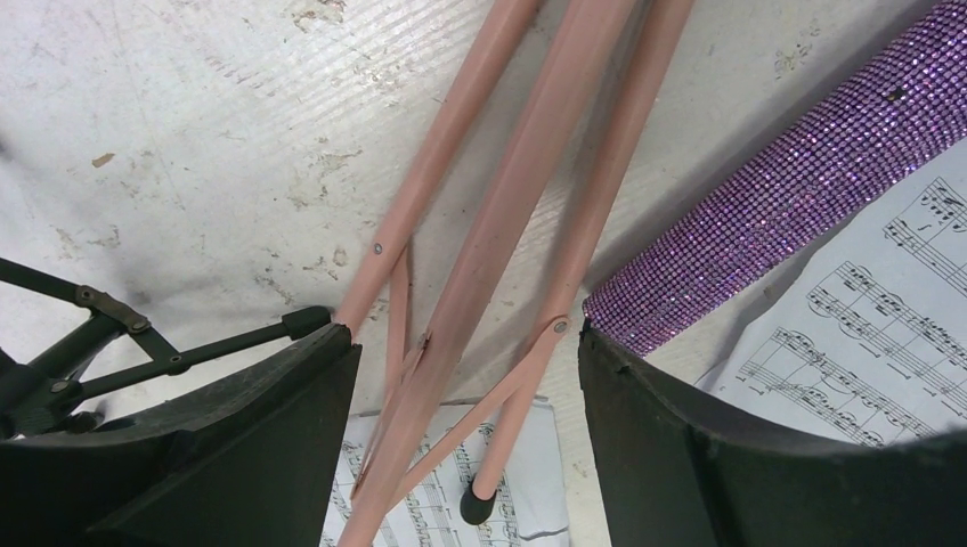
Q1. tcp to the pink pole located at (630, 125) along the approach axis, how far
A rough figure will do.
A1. Around 3 inches.

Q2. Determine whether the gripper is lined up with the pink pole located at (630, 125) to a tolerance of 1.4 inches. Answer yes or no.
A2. No.

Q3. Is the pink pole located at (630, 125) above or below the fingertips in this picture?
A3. Above.

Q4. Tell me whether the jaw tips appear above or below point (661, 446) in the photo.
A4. Above.

